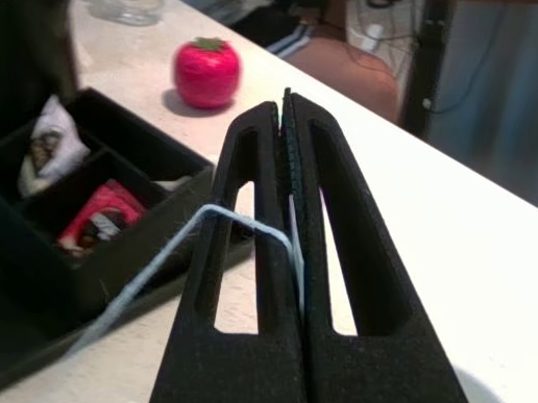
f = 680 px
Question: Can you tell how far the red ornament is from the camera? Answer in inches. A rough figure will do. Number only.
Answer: 28

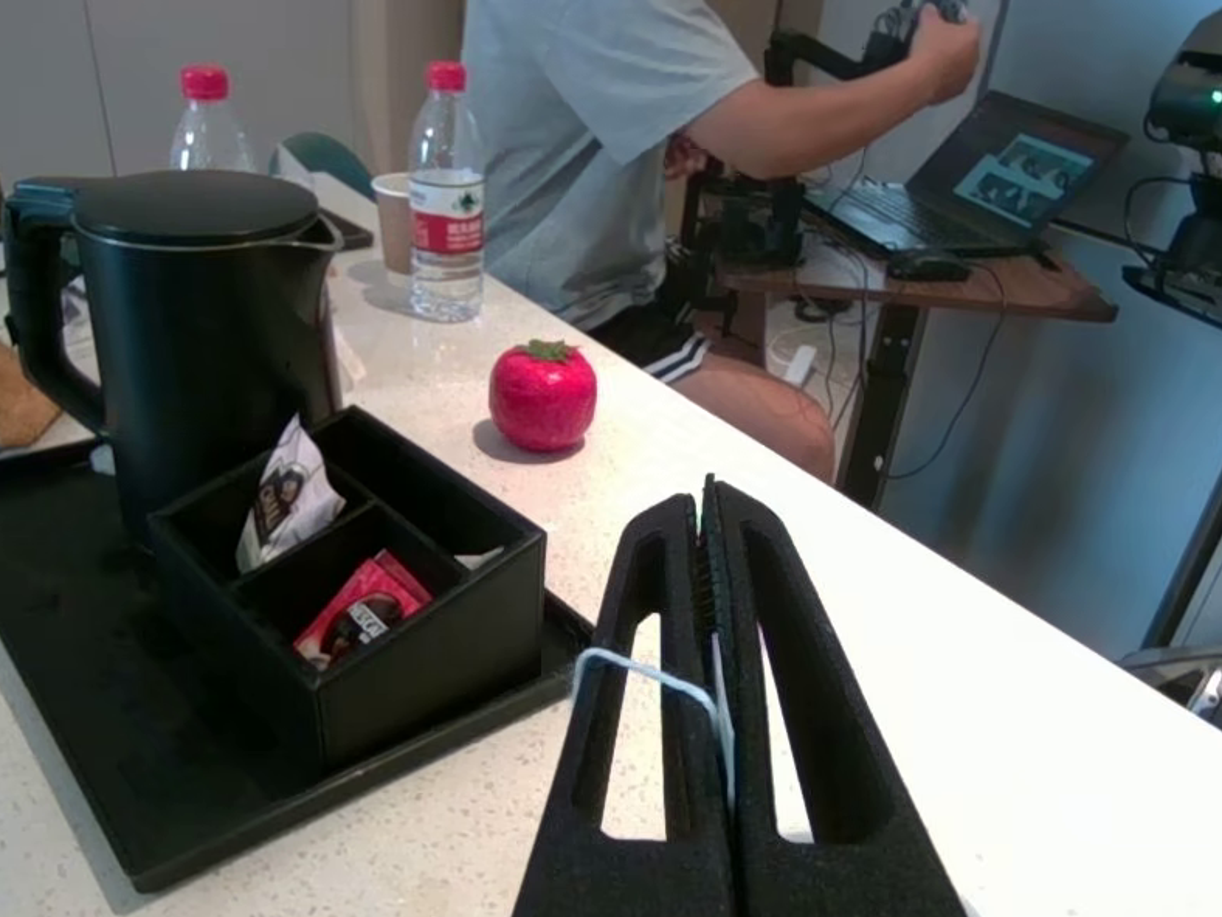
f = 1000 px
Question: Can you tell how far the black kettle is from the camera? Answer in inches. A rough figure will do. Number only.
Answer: 19

